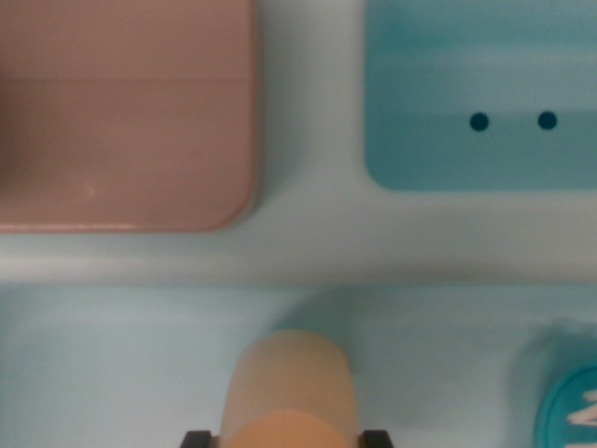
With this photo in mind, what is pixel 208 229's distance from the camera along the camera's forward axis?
4.48 inches

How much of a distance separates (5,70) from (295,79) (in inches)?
1.97

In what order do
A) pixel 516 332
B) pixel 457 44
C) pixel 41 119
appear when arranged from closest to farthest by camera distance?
1. pixel 41 119
2. pixel 457 44
3. pixel 516 332

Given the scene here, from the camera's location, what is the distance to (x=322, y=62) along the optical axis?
12.7cm

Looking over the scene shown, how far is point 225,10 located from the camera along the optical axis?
11.3 cm

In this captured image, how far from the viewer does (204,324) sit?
0.185 meters

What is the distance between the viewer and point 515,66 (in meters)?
0.166

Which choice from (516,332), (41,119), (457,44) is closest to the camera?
(41,119)

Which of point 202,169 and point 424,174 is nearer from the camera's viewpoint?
point 202,169

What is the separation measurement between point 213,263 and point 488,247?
0.167 feet

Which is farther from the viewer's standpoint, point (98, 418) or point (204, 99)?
point (98, 418)

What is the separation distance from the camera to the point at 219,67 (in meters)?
0.112

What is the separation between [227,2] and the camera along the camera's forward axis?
0.370 feet

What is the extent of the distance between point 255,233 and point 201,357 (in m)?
0.072

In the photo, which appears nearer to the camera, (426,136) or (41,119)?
(41,119)

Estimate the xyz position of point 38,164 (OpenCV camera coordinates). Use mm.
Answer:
(-43, -10, 112)

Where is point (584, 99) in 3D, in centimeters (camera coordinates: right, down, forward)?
(6.9, -3.0, 16.7)

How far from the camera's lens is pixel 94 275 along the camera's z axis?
0.126 meters

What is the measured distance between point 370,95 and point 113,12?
0.073 m

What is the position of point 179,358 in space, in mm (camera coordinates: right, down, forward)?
(-32, 37, 185)

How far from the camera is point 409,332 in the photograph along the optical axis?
0.601ft

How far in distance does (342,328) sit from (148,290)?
0.176 feet

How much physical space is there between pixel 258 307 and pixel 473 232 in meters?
0.075
